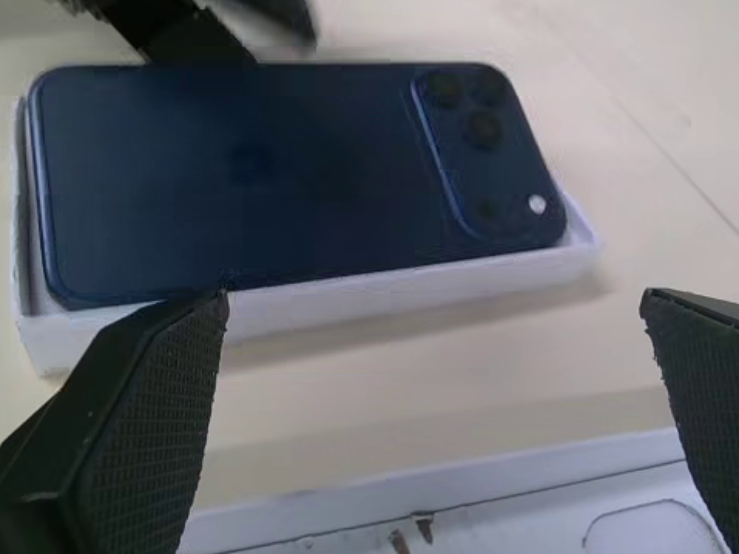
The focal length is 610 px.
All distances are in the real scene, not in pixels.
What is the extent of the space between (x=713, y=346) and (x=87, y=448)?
77mm

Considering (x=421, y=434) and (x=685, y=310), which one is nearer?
(x=685, y=310)

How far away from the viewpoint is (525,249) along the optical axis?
0.625 feet

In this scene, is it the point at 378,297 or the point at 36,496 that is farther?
the point at 378,297

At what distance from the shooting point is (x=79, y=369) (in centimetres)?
7.3

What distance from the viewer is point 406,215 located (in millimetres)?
184

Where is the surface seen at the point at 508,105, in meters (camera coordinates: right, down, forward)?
(0.050, -0.062, 0.219)

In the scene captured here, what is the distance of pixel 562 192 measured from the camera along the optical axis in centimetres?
21.3

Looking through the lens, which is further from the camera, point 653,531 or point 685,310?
point 653,531

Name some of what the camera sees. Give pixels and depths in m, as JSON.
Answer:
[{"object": "white box", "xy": [298, 303], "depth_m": 0.167}, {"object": "phone", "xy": [283, 176], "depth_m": 0.180}]

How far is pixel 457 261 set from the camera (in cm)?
18.0

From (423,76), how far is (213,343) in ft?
0.492

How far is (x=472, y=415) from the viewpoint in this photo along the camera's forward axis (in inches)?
6.51

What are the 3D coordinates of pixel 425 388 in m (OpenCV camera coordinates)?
(0.015, 0.031, 0.169)

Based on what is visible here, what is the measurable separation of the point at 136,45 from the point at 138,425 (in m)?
0.163

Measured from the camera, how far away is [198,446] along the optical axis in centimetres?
8.6

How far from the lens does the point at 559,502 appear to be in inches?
6.02
